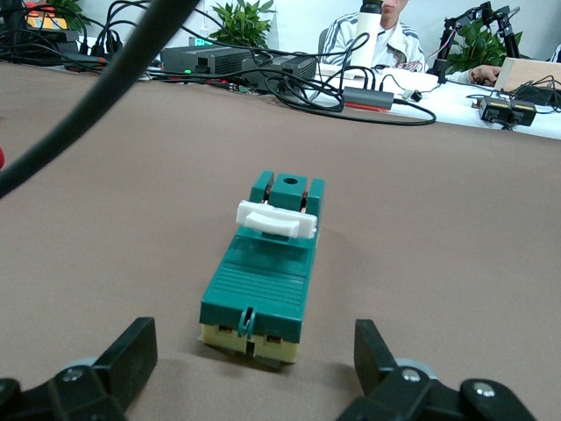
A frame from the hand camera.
What's the grasp width for the load switch? No need to be exact.
4 cm.
How far does the camera sit from the load switch? No need to be exact.
16 cm.
Give me the direct distance from the load switch @ column 265, row 267 to the brown counter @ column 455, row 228. No need to be exact.
18 cm.
In this picture, how far from the camera is the brown counter? No need to be exact.
27 cm.
